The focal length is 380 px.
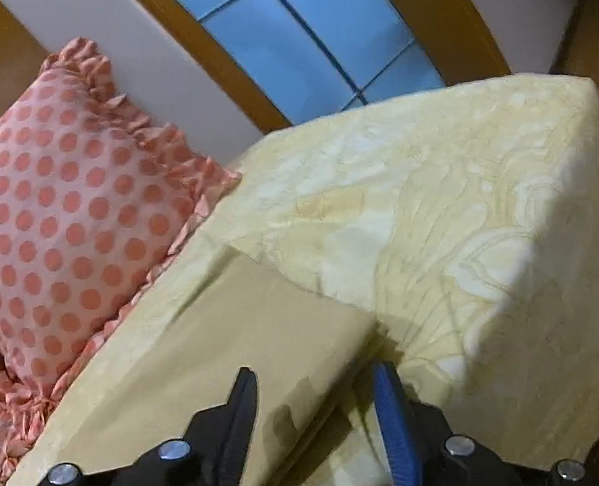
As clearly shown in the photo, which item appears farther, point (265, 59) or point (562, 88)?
point (265, 59)

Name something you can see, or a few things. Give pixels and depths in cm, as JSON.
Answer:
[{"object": "pants", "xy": [254, 347], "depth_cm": 16.5}, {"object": "yellow bedspread", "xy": [471, 224], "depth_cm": 14.5}]

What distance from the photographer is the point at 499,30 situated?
120.0cm

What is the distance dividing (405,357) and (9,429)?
0.597 metres

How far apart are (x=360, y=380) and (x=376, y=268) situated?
0.181ft

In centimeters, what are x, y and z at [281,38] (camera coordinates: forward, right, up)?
(109.3, -6.3, 65.8)

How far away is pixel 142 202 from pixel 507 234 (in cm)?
42.6

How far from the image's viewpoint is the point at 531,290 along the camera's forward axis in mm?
118

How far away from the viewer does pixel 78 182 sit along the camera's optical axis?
16.80 inches

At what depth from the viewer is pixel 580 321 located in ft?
0.453

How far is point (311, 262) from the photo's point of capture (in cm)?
20.8

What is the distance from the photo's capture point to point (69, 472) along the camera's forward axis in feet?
0.203

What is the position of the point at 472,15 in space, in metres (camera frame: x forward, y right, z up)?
(1.099, 0.610, 0.850)

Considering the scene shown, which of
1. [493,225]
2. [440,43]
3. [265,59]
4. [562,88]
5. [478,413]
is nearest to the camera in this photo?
[478,413]

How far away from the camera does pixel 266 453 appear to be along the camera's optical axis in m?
0.115

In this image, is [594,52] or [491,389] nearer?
[491,389]

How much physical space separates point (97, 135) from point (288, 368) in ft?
1.496

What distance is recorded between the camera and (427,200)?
178 mm
